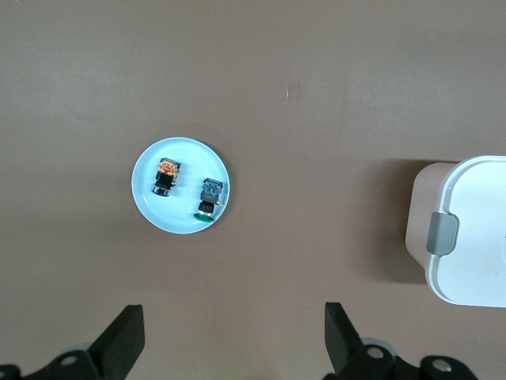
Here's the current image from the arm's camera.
left or right from the jaws to the white lidded box at (466, 234)	right
the white lidded box at (466, 234) approach depth from the jaw tips	295 millimetres
